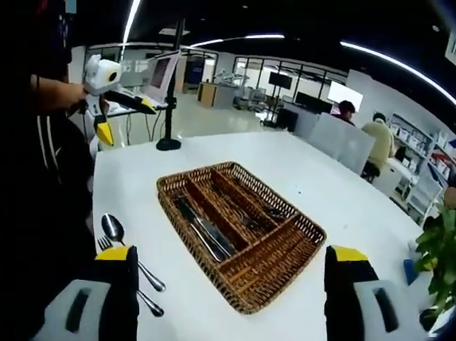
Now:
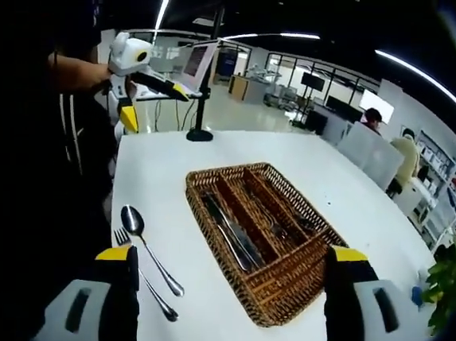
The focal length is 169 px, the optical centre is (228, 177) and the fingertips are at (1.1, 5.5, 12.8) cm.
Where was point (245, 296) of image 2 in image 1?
[221, 284]
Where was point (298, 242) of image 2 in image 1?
[268, 230]
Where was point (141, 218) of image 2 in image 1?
[120, 225]
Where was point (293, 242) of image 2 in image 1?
[264, 231]
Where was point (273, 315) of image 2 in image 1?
[254, 301]
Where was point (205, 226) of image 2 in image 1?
[178, 225]
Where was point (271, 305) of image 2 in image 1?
[251, 292]
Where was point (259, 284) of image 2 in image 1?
[236, 273]
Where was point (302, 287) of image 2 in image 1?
[279, 272]
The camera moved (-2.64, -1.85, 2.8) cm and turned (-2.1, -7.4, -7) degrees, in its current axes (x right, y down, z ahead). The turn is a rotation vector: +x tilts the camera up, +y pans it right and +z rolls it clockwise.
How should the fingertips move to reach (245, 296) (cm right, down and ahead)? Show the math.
Match in image 1: (221, 284)
Lens distortion: too large to triangulate
Depth ≈ 20.6 cm
Right of the camera ≈ 2.6 cm
Down from the camera ≈ 17.9 cm
From the fingertips = (right, down, depth) − fingertips = (2.6, 17.9, 20.6) − (1.1, 5.5, 12.8) = (1.5, 12.4, 7.8) cm
Between the fingers? no
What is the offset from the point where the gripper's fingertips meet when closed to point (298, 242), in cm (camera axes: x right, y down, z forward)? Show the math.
Match in image 1: (268, 230)
Lens distortion: too large to triangulate
Depth ≈ 31.5 cm
Right of the camera ≈ 14.6 cm
Down from the camera ≈ 13.7 cm
From the fingertips = (right, down, depth) − fingertips = (14.6, 13.7, 31.5) − (1.1, 5.5, 12.8) = (13.5, 8.2, 18.7) cm
Between the fingers? no
